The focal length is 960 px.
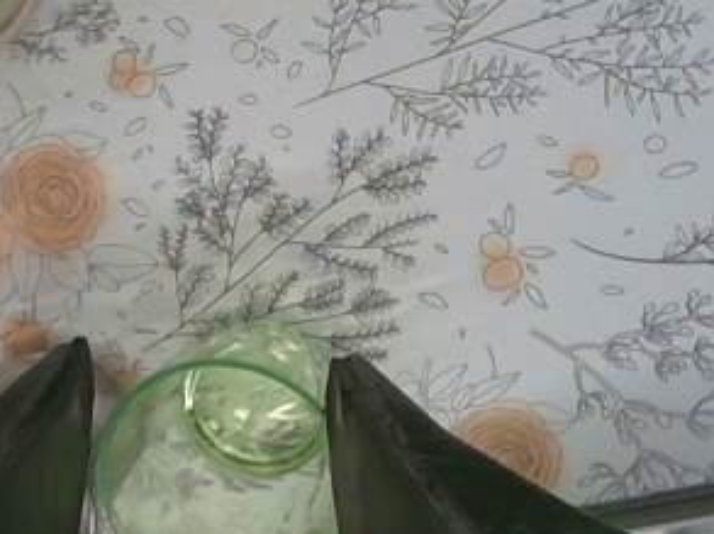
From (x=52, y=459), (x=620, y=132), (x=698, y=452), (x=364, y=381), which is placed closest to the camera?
(x=52, y=459)

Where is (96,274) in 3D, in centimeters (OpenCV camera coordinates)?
(-9.3, 0.3, 33.3)

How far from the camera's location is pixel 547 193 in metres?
0.322

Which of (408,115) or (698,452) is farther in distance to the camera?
(698,452)

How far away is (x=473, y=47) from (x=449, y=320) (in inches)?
3.56

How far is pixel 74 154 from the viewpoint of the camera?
0.324 metres

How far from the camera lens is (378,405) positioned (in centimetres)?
11.8

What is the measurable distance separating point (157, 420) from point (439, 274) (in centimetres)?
11.3

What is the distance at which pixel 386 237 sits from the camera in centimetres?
32.7

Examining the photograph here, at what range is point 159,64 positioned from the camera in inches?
12.47

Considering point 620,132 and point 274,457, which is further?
point 274,457

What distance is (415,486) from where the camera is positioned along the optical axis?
93mm

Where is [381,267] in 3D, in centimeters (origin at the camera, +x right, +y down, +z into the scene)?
(0.7, 0.0, 32.9)

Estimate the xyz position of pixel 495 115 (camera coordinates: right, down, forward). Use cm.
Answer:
(4.4, -4.9, 31.7)

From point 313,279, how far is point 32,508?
23.4cm

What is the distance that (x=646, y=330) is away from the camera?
0.331m

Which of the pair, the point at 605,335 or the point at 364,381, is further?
the point at 605,335

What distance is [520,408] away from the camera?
13.30 inches

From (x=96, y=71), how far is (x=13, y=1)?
36mm

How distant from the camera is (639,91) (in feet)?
1.032

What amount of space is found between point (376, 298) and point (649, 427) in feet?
0.330

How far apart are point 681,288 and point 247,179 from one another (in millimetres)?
146

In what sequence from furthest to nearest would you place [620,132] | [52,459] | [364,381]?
1. [620,132]
2. [364,381]
3. [52,459]
